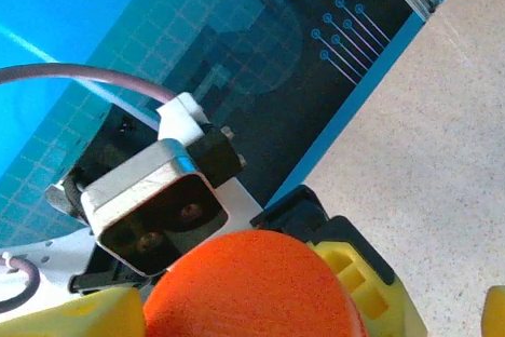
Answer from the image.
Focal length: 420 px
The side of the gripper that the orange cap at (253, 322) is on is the left.
